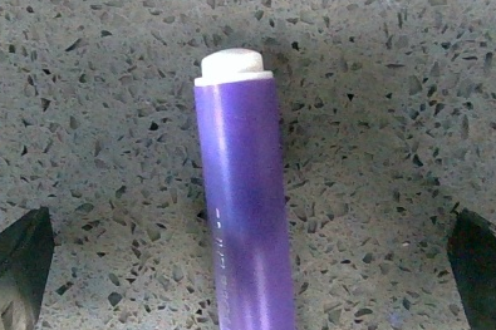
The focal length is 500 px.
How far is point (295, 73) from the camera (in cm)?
10.1
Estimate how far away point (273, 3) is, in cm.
10.1
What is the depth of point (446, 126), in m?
0.101
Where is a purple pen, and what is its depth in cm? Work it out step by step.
Position in the image: (236, 98)
Opposite edges: (212, 238), (287, 232)
Apparent size = √((287 − 212)² + (238 − 232)²) = 75 px
True size ≈ 1.4 cm
Depth = focal length × true size / apparent size = 500 × 1.4 / 75 = 9.3 cm
